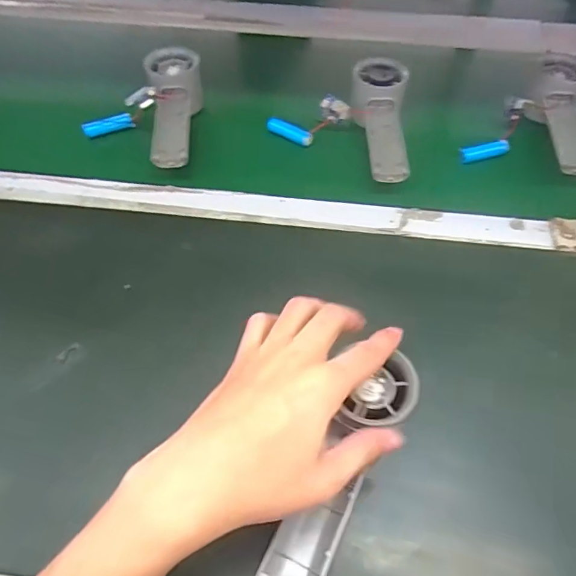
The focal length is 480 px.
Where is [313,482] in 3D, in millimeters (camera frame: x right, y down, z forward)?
(13, 95, 234)

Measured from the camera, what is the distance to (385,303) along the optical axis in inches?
21.08

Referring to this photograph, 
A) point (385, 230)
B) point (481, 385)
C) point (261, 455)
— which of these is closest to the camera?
point (261, 455)

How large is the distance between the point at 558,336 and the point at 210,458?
0.400 metres

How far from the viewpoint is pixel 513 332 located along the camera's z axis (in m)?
0.500

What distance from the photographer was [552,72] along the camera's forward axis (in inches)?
20.22

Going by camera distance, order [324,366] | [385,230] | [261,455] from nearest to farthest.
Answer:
[261,455], [324,366], [385,230]

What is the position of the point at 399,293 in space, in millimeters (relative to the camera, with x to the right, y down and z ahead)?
(125, 6, 534)

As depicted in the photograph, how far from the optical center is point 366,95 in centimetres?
51.3

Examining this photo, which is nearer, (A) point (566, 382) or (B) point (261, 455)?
(B) point (261, 455)

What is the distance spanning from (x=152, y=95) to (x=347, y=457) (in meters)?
0.427

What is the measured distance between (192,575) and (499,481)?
316 mm

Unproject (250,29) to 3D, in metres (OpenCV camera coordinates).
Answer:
(-0.054, -0.368, 0.678)

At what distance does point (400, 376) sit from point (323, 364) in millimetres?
86

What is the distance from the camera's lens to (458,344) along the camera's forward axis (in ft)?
1.698

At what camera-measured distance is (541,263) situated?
49.1cm

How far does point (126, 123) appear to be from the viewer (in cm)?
53.0

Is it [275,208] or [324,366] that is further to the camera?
[275,208]

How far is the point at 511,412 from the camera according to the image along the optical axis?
0.486 meters

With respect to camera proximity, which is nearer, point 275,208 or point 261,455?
point 261,455

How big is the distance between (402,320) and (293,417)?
32.7cm

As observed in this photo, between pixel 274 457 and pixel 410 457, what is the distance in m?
0.324

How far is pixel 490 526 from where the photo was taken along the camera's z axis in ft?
1.510
